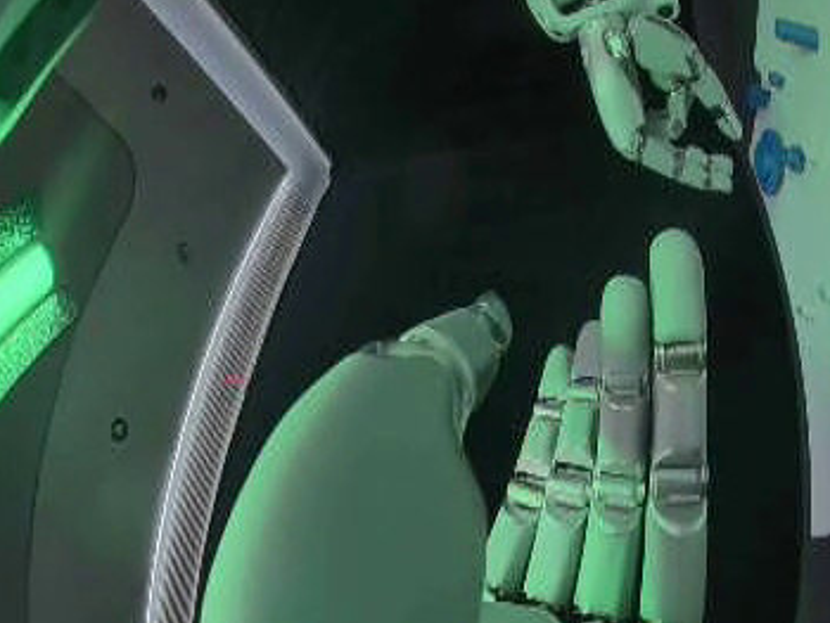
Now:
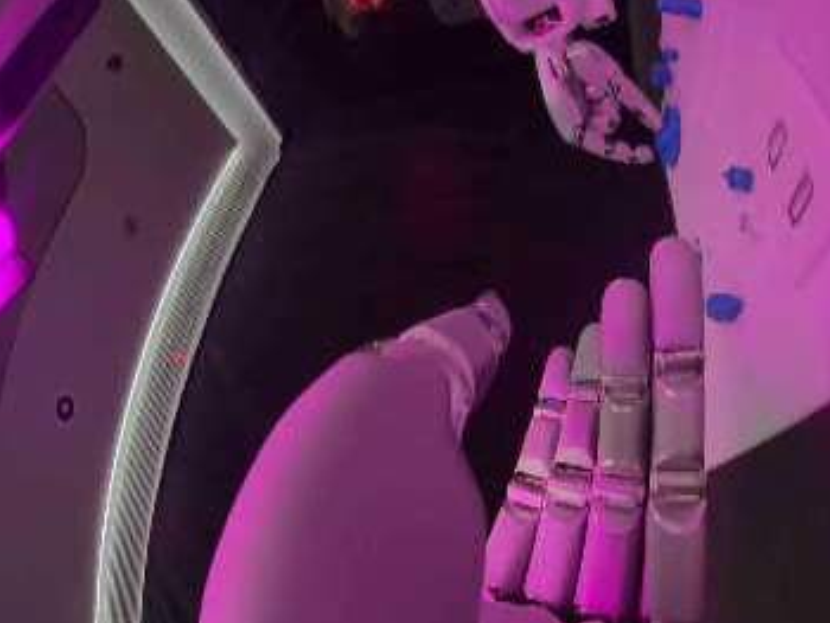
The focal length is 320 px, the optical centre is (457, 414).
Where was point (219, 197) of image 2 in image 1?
[271, 223]
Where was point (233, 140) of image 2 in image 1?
[283, 168]
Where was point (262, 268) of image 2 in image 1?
[317, 295]
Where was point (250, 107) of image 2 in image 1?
[298, 134]
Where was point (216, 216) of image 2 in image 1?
[269, 242]
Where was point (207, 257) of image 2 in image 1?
[261, 282]
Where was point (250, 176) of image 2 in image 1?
[301, 203]
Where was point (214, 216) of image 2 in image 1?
[267, 242]
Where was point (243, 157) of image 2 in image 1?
[294, 184]
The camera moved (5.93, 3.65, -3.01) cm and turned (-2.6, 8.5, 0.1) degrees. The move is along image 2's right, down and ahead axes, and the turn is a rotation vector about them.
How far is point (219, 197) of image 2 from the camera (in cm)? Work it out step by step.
In image 1: (271, 223)
Lens distortion: too large to triangulate
Depth ≈ 127.8 cm
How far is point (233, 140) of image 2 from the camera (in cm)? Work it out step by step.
In image 1: (283, 168)
Lens distortion: too large to triangulate
Depth ≈ 128.3 cm
